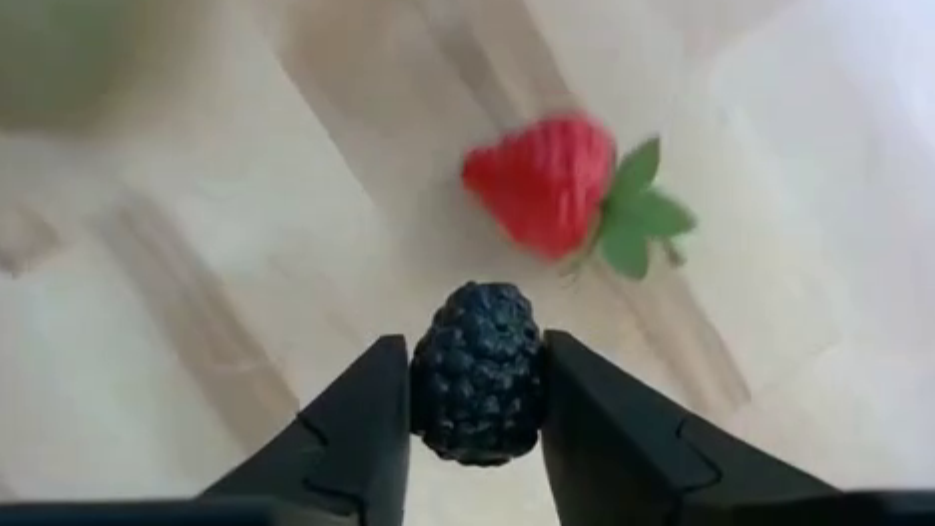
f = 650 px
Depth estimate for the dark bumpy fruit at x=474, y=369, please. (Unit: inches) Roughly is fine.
4 inches
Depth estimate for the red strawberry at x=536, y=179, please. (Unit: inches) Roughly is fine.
6 inches
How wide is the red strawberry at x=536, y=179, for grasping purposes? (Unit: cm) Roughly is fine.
3 centimeters
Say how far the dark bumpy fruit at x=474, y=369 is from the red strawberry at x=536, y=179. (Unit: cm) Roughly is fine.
6 centimeters
